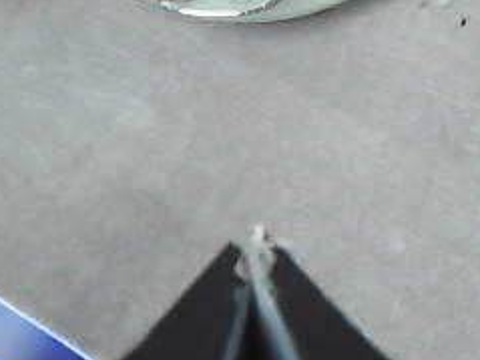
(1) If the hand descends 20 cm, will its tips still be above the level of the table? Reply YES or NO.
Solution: YES
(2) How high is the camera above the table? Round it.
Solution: 46 cm
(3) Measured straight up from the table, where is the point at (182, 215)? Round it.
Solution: 0 cm
